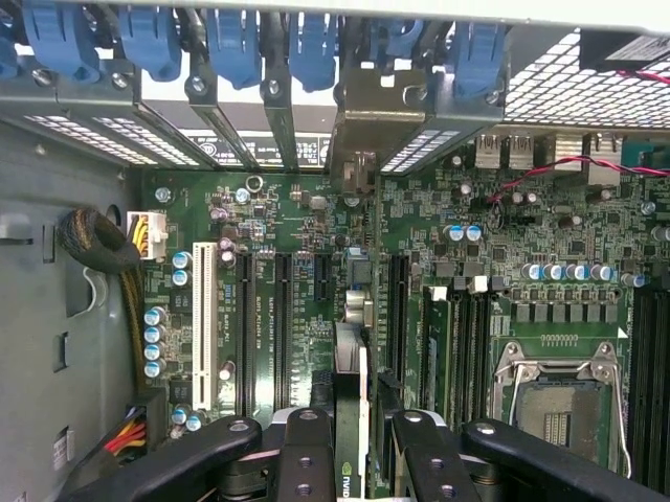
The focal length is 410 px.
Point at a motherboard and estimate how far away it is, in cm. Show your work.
Location: (489, 281)
Edge pixels: (147, 342), (640, 297)
Size in pixels = √((640 − 147)² + (342 − 297)²) = 495 px
Actual size ≈ 27.5 cm
Distance = focal length × actual size ÷ size in pixels = 410 × 27.5 ÷ 495 = 22.8 cm
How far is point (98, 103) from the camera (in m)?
0.11
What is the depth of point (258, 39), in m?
0.10
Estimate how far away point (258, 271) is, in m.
0.22
